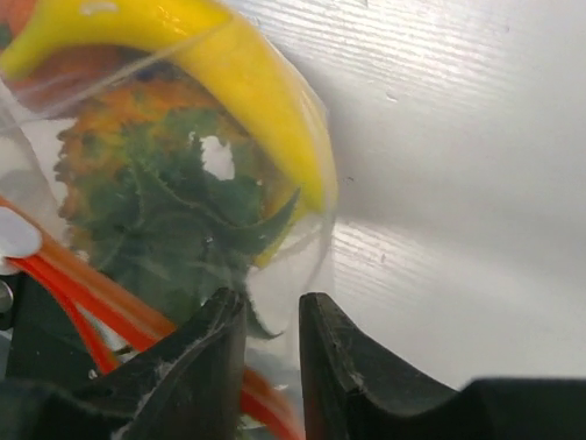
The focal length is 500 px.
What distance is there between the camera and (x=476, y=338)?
327mm

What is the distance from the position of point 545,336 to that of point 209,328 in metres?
0.278

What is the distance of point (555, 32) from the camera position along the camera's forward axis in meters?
0.287

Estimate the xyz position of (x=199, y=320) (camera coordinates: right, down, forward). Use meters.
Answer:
(-0.021, 0.023, 0.113)

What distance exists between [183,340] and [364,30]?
0.265m

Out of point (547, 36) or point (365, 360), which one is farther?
point (547, 36)

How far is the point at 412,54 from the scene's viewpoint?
0.309 m

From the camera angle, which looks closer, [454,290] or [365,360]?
[365,360]

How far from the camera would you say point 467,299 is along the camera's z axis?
325 millimetres

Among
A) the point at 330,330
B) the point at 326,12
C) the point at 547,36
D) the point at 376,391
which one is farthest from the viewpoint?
the point at 326,12

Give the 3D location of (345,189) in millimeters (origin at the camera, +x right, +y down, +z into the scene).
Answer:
(35, -20, 334)

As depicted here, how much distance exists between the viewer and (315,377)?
11.2 cm

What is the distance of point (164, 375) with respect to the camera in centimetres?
8.1

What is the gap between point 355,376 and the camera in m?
0.082

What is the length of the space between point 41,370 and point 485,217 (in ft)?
1.259

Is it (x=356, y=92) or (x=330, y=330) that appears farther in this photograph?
(x=356, y=92)

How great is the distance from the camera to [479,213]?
12.35 inches

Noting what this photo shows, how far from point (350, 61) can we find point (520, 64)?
9.9cm

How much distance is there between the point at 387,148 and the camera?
1.057 feet

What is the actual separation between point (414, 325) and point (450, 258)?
5.2 cm

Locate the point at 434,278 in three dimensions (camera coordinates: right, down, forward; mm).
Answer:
(92, 39, 328)

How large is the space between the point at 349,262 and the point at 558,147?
144 mm

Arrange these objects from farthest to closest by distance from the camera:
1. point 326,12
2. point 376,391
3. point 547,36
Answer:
point 326,12, point 547,36, point 376,391
